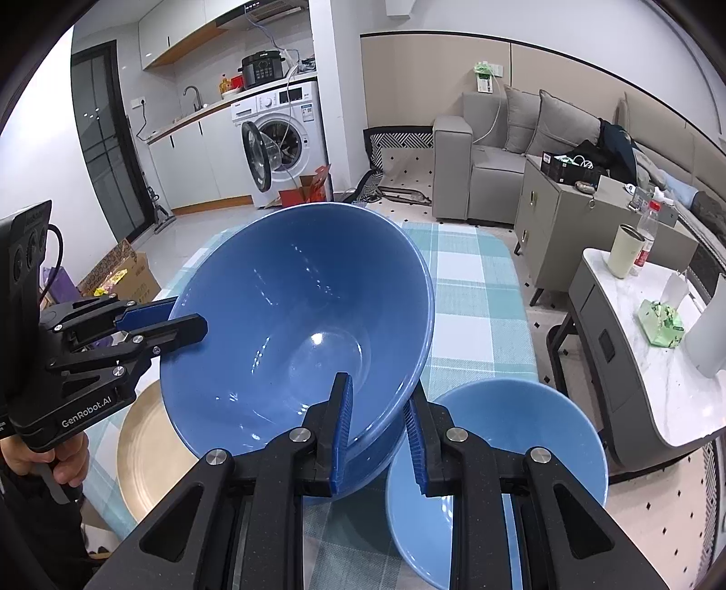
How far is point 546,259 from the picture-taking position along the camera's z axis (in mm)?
768

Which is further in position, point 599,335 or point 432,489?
point 599,335

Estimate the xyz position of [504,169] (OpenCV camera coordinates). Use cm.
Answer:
(62.2, -69.7, 111.0)

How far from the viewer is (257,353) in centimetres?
19.0

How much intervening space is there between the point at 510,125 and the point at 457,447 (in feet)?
6.164

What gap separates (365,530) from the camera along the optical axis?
0.632 feet

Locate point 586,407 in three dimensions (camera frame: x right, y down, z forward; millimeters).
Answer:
(650, 287, 640)

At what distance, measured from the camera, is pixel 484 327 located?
0.345 m

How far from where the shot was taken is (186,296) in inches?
6.26

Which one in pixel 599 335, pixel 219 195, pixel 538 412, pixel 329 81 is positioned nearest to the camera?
pixel 538 412

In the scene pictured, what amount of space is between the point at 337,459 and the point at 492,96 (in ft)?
6.660

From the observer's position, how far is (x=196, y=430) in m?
0.118

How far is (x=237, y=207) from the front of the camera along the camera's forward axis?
6.354ft

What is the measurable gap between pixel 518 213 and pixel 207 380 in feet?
4.104

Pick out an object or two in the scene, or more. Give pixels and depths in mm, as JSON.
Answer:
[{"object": "small bowl", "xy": [544, 420], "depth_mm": 186}]

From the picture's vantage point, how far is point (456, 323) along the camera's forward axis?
0.353 metres

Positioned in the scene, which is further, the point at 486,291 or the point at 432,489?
the point at 486,291

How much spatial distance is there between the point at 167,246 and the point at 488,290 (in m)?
2.270
